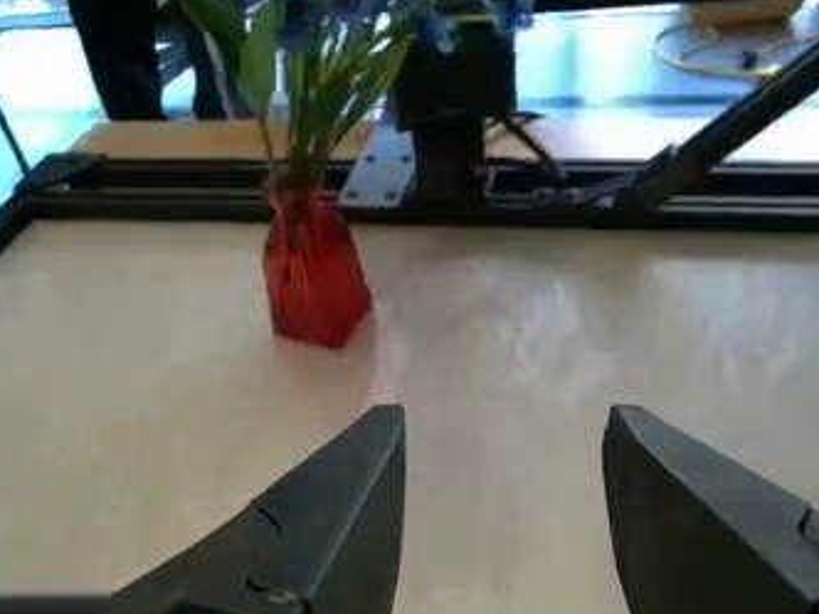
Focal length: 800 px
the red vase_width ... 6.0 centimeters
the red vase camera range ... 49.7 centimeters
